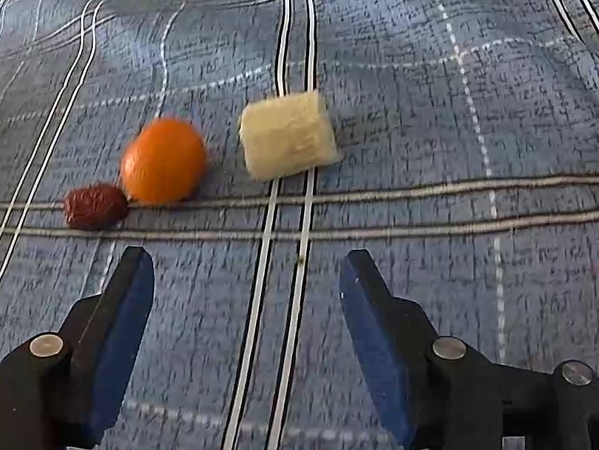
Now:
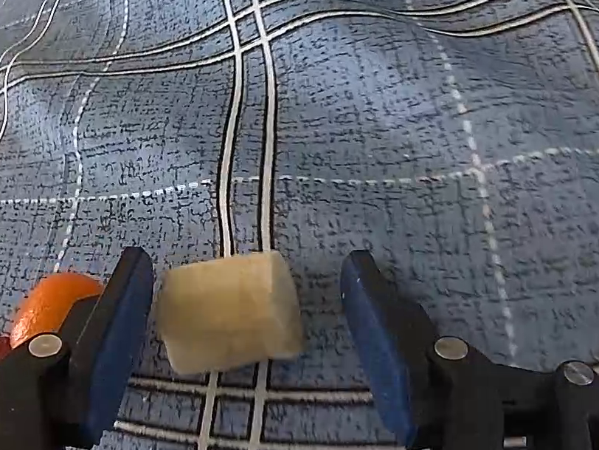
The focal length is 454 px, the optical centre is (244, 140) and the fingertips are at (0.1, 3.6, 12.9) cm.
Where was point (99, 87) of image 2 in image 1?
[179, 17]
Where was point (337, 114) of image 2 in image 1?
[359, 27]
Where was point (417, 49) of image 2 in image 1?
out of view
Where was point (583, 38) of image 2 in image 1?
out of view
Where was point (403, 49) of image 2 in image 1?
out of view
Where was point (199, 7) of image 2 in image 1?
out of view
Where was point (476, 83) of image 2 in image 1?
[455, 0]
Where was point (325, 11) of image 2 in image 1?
out of view
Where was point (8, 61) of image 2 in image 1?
[94, 6]
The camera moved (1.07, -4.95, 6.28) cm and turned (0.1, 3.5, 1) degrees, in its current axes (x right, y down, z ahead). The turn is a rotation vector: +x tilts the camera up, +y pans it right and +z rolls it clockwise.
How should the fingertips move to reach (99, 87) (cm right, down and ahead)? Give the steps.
In image 1: (179, 17)
Lens distortion: small
Corrected for the turn = (179, 17) rotated by (-0.1, -3.5, -1) degrees = (148, 18)
Disparity in y = 18 − 87 = -69 px
Pixels from centre = 18 − 140 = -122 px
Depth = (focal length × move down − pixels from centre × move ahead) ÷ disparity = (454 × (-4.95) − (-122) × 6.28) ÷ (-69) = (-2247.3 − (-766.16)) ÷ (-69) = -1481.14 ÷ (-69) = 21.5 cm
Right of the camera ≈ -7.1 cm
Down from the camera ≈ -2.6 cm
Offset = (right, down, depth) − fingertips = (-7.1, -2.6, 21.5) − (0.1, 3.6, 12.9) = (-7.2, -6.2, 8.6) cm
Between the fingers? no
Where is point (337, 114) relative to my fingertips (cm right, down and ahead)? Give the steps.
In image 1: (359, 27)
Lens distortion: too large to triangulate
Depth by eye ≈ 16.5 cm
Right of the camera = (x − centre x) × depth ÷ focal length = (337 − 244) × 16.5 ÷ 454 = 3.4 cm
Down from the camera = (y − centre y) × depth ÷ focal length = (114 − 140) × 16.5 ÷ 454 = -0.9 cm
Offset = (right, down, depth) − fingertips = (3.4, -0.9, 16.5) − (0.1, 3.6, 12.9) = (3.3, -4.5, 3.6) cm
Between the fingers? no
